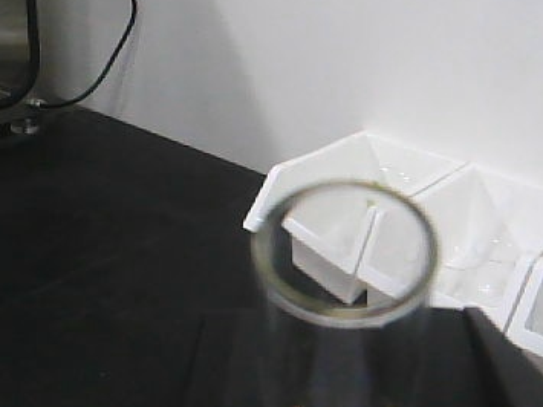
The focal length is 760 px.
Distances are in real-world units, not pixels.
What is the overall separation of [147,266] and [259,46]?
0.366m

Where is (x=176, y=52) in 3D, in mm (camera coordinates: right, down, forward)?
(-144, -231, 1166)

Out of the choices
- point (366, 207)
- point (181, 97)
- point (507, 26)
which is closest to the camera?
point (366, 207)

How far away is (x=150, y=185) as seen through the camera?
42.10 inches

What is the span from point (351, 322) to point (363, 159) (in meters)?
0.887

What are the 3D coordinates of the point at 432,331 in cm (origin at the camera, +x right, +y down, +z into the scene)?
(2.3, 1.8, 10.7)

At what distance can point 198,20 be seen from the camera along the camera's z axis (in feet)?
3.665

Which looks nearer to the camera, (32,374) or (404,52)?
(32,374)

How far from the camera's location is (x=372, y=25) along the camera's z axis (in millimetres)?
925

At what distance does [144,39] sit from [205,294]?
1.764ft

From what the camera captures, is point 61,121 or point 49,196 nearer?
point 49,196

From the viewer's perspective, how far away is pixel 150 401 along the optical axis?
0.315 ft

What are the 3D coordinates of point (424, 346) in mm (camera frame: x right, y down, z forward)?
(19, 18, 94)

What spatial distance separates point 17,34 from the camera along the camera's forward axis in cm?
115.7

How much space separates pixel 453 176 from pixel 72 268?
1.434 ft

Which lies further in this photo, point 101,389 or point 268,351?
point 101,389

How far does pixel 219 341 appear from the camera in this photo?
0.349 feet

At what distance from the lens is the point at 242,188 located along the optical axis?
1.071 metres

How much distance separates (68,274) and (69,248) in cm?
6.0

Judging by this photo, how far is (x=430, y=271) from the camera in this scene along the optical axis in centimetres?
9.2

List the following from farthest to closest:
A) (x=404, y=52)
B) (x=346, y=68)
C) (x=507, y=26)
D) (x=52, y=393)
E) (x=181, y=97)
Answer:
1. (x=181, y=97)
2. (x=346, y=68)
3. (x=404, y=52)
4. (x=507, y=26)
5. (x=52, y=393)

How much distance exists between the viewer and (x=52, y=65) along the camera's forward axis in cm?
126.7

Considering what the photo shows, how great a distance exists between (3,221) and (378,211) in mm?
916
